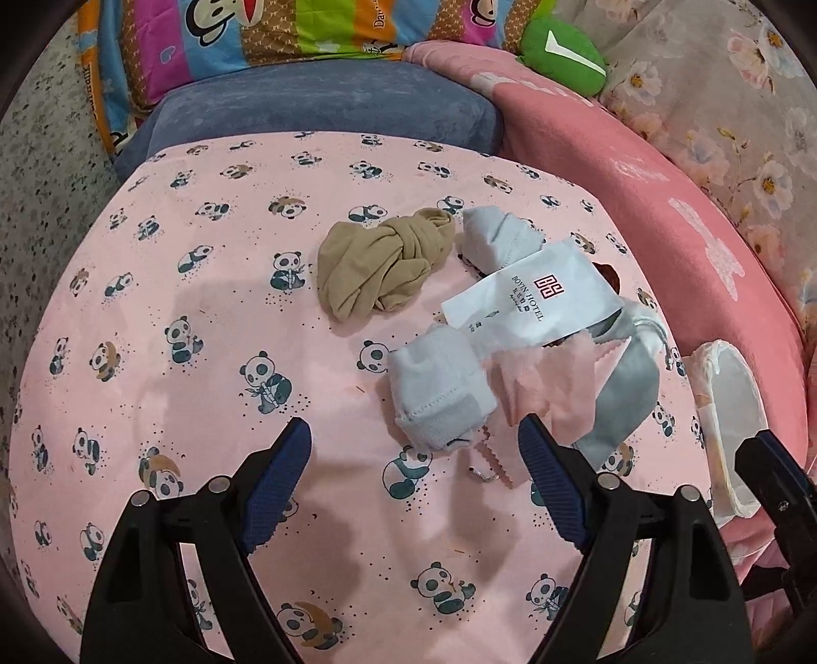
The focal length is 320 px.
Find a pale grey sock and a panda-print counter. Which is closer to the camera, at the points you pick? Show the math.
Pale grey sock: pixel (439, 391), depth ≈ 13.7 cm
Panda-print counter: pixel (179, 317), depth ≈ 16.9 cm
Compare the depths: 13.7 < 16.9
Closer: pale grey sock
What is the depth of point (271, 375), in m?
0.166
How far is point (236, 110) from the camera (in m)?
0.327
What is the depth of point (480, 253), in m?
0.214
